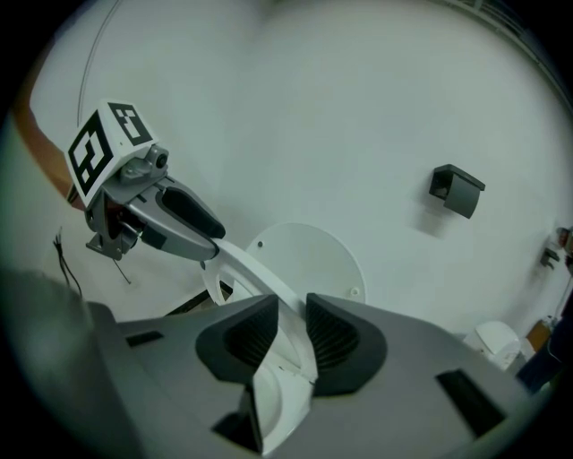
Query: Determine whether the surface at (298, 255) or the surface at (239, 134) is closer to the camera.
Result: the surface at (298, 255)
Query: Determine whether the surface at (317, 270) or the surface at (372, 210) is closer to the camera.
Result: the surface at (317, 270)
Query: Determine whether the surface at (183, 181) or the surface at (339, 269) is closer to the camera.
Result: the surface at (339, 269)
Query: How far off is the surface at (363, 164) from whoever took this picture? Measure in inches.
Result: 17.1 in
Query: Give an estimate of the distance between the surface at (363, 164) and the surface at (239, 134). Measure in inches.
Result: 25.4 in
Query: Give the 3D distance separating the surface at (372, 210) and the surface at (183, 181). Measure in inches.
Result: 34.2 in
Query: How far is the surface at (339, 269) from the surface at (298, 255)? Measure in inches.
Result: 3.8 in
